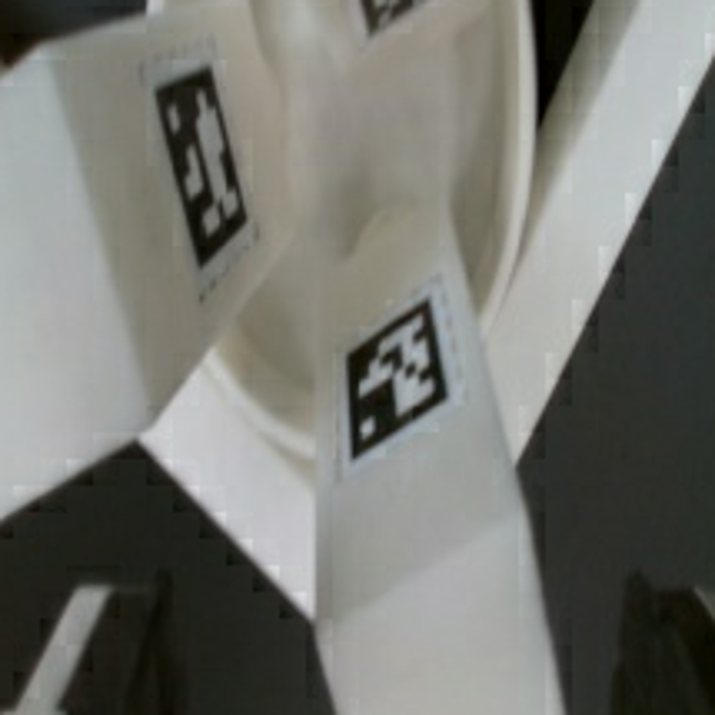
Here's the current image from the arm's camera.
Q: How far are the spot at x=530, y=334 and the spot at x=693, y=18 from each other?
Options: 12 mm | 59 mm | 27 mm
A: 59 mm
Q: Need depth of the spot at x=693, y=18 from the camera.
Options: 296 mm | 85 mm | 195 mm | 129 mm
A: 129 mm
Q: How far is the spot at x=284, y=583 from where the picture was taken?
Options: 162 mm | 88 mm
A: 162 mm
